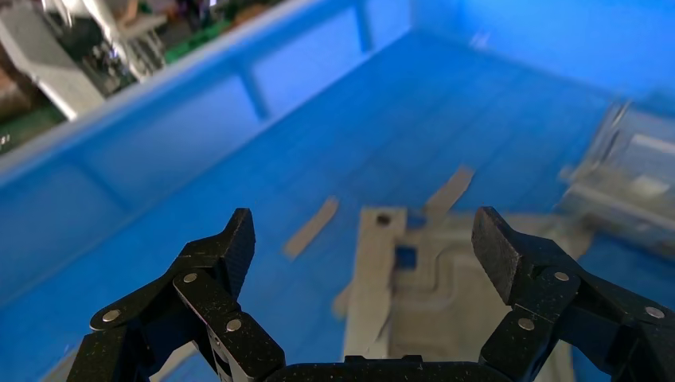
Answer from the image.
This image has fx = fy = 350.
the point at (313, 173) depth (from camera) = 0.298 m
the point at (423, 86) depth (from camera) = 0.340 m
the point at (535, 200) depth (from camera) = 0.249 m
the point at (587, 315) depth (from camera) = 0.098 m
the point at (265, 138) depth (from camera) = 0.334 m
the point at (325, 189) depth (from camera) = 0.286 m
